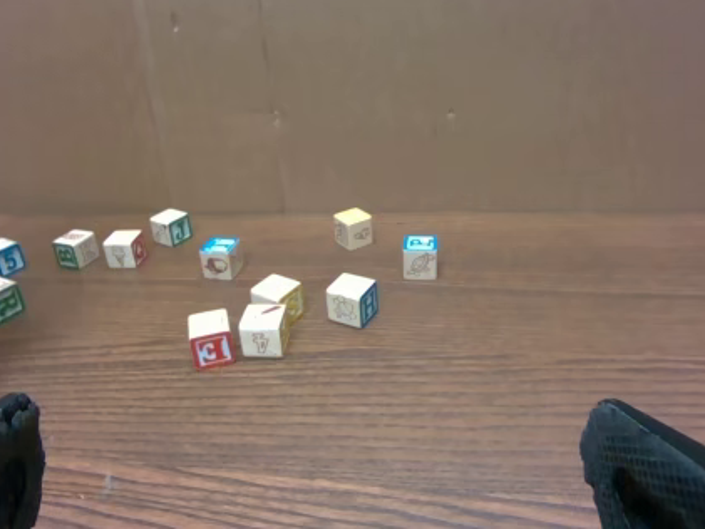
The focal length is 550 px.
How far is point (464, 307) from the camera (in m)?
0.450
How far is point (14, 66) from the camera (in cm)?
62.9
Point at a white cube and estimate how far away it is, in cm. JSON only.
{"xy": [265, 328], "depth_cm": 39.5}
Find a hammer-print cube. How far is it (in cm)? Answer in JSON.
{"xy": [0, 253], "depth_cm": 54.1}
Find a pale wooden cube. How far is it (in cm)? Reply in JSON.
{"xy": [354, 288], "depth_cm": 43.3}
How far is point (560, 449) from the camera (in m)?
0.312
